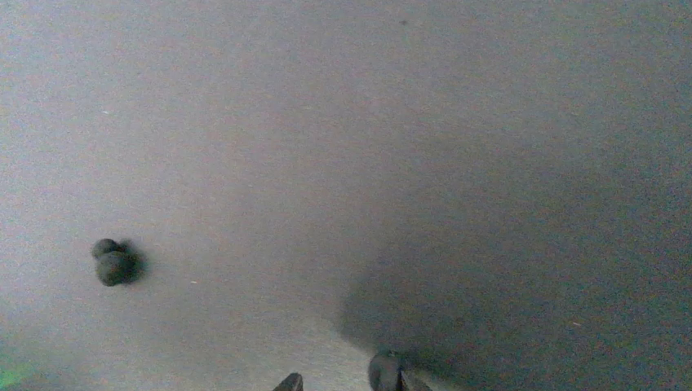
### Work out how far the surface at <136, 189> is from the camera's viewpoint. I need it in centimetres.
Close to 19.9 cm.

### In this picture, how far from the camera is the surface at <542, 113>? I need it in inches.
That's 4.5 in.

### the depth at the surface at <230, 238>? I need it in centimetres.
16.4 cm from the camera.

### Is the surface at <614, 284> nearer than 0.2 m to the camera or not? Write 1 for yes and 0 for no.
1

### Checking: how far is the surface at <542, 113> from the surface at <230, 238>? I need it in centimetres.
Best guess: 13.5 cm.

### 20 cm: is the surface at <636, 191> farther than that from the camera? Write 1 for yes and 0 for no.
0

